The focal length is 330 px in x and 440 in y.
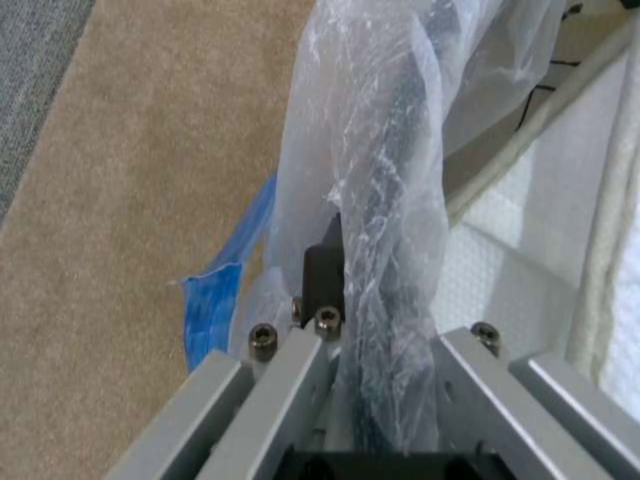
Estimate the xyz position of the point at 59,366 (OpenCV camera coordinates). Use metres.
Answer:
(-0.303, 0.109, 0.375)

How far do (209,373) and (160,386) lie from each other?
1.166ft

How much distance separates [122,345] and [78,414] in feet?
0.226

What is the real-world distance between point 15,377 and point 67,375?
0.184 feet

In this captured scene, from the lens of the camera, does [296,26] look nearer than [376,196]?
No

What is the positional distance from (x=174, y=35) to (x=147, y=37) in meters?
0.039

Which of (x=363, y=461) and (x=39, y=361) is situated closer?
(x=363, y=461)

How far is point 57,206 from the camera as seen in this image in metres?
0.417

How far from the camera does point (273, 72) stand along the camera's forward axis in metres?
0.504

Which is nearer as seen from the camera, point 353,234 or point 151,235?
point 353,234

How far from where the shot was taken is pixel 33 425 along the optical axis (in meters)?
0.360

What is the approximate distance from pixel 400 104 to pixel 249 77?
43.5 cm

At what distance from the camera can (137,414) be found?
1.219 ft

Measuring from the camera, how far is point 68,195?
42.1 cm

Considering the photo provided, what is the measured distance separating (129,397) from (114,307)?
3.35 inches

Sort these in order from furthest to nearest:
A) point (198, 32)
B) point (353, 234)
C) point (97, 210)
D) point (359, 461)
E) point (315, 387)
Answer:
1. point (198, 32)
2. point (97, 210)
3. point (353, 234)
4. point (315, 387)
5. point (359, 461)

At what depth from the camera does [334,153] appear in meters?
0.132

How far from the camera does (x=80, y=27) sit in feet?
1.553

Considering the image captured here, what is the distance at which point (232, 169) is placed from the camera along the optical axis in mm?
461

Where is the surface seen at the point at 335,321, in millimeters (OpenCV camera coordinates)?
(5, 19, 103)

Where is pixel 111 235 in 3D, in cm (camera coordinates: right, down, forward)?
(-26.8, -0.7, 41.8)

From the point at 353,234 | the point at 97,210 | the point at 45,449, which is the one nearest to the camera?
the point at 353,234

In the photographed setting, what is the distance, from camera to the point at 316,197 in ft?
0.488
